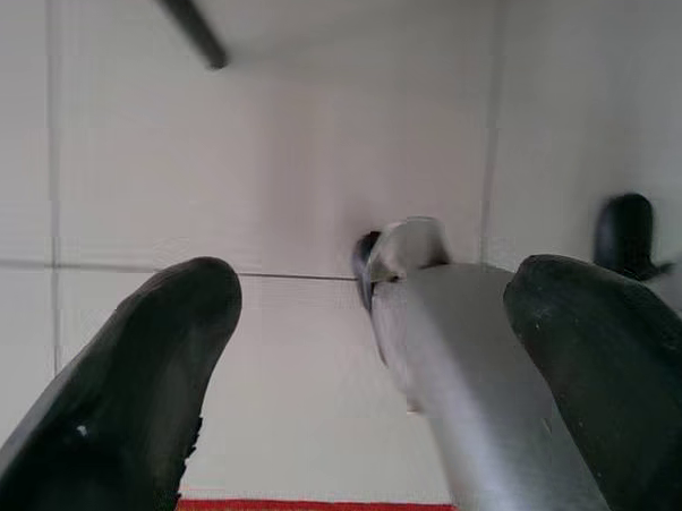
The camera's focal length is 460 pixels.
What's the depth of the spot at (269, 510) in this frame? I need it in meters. 0.661 m.
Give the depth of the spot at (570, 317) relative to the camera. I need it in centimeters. 8.0 cm.
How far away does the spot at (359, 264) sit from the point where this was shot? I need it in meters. 0.578 m.
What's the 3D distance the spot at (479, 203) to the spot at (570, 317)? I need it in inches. 22.1 in.
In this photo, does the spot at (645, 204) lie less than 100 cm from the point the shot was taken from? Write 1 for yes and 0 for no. 1
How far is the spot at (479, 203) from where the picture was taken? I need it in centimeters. 61.5 cm.
